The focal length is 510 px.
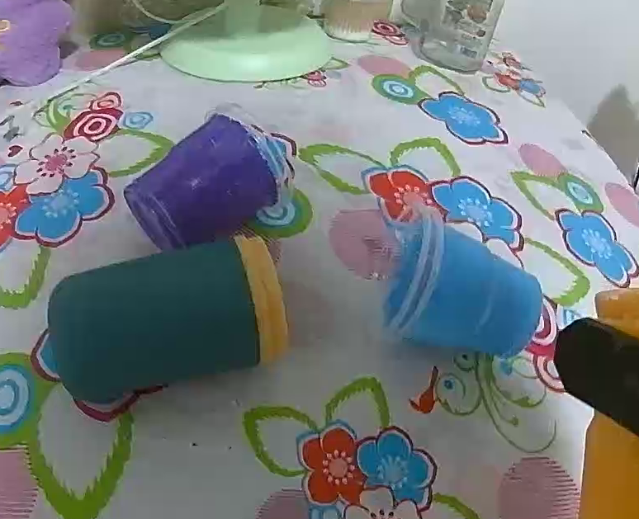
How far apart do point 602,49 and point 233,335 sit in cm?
82.4

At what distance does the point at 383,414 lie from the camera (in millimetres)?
253

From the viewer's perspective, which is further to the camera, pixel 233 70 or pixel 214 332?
pixel 233 70

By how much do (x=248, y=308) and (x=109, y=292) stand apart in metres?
0.065

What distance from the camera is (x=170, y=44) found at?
475 mm

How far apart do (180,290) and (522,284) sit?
173 mm

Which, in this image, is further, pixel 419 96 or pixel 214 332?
pixel 419 96

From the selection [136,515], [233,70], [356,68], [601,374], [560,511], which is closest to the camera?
[601,374]

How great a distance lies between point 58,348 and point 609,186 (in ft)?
1.614

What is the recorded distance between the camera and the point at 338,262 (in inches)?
12.50

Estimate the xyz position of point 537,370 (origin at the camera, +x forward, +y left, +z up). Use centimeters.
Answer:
(28.8, -13.6, -6.1)

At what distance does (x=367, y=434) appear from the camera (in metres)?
0.245

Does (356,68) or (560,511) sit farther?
(356,68)

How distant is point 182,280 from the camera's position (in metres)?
0.224

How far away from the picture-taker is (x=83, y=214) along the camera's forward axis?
0.323 metres

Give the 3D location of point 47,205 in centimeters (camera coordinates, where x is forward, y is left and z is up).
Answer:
(32.7, 19.0, 4.9)

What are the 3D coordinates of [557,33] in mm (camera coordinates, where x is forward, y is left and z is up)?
(683, -369, 378)

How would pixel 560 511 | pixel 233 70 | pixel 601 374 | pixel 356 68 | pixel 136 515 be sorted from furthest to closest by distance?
pixel 356 68 > pixel 233 70 > pixel 560 511 > pixel 136 515 > pixel 601 374

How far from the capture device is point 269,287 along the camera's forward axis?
229 millimetres

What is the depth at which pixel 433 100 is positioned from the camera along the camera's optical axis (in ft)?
1.586

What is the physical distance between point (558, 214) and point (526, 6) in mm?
435

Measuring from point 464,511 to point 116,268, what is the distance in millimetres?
209

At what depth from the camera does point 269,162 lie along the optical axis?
0.291 metres
